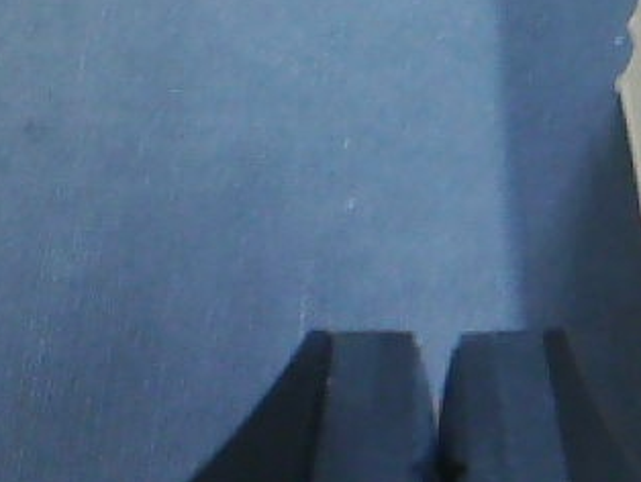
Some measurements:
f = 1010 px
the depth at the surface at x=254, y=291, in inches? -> 16.0
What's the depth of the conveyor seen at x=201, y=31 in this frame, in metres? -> 0.459
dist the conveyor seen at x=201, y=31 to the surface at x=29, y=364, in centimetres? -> 16.1
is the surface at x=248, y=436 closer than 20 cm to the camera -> yes
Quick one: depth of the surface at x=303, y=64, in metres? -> 0.449
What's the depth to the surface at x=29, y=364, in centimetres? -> 40.0
